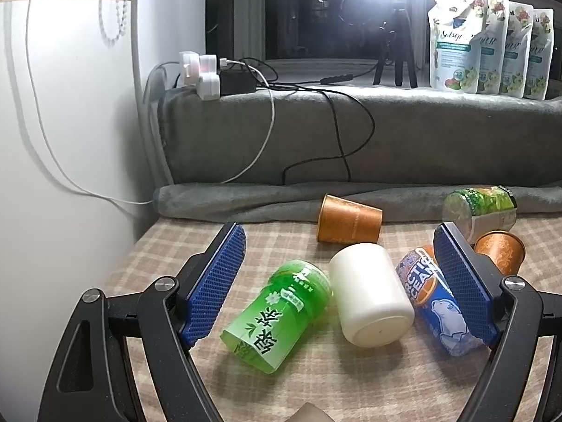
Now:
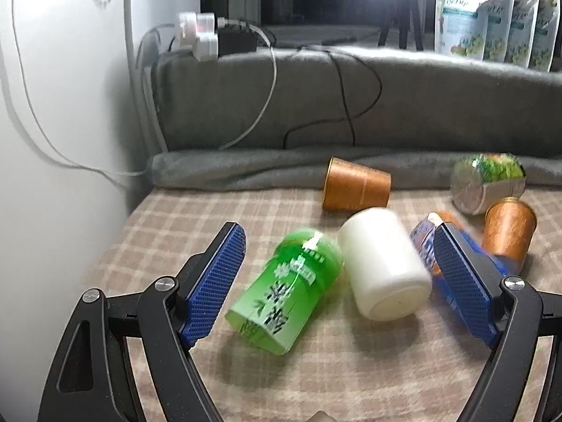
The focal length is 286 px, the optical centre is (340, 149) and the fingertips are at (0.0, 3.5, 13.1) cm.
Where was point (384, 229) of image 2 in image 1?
[371, 262]
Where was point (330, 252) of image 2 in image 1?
[319, 283]
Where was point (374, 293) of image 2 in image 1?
[357, 321]
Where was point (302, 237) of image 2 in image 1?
[294, 268]
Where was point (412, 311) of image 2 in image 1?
[395, 339]
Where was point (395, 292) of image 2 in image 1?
[377, 321]
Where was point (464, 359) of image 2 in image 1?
[445, 384]
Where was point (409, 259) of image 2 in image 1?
[393, 291]
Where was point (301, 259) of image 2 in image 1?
[291, 288]
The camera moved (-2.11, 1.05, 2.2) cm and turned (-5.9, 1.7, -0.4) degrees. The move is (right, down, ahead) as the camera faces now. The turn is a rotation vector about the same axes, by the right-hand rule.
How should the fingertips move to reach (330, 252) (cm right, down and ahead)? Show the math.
In image 1: (319, 283)
Lens distortion: too large to triangulate
Estimated depth ≈ 25.5 cm
Right of the camera ≈ -0.9 cm
Down from the camera ≈ 9.7 cm
Offset = (right, down, depth) − fingertips = (-0.9, 9.7, 25.5) − (0.0, 3.5, 13.1) = (-0.9, 6.2, 12.4) cm
If I closed now, would that point be between the fingertips? no
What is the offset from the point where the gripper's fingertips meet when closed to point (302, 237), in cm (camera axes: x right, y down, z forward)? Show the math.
In image 1: (294, 268)
Lens distortion: too large to triangulate
Estimated depth ≈ 25.9 cm
Right of the camera ≈ -3.6 cm
Down from the camera ≈ 8.3 cm
Offset = (right, down, depth) − fingertips = (-3.6, 8.3, 25.9) − (0.0, 3.5, 13.1) = (-3.6, 4.8, 12.8) cm
If I closed now, would that point be between the fingertips? no
